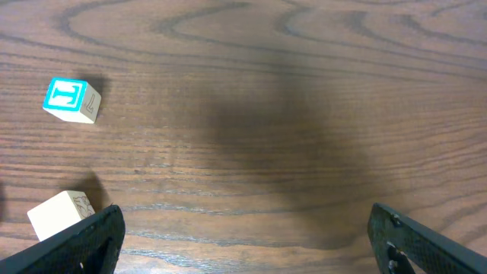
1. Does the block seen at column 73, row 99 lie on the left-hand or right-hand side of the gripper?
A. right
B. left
B. left
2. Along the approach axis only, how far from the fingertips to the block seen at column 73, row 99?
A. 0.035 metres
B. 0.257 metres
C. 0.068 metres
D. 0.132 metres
D. 0.132 metres
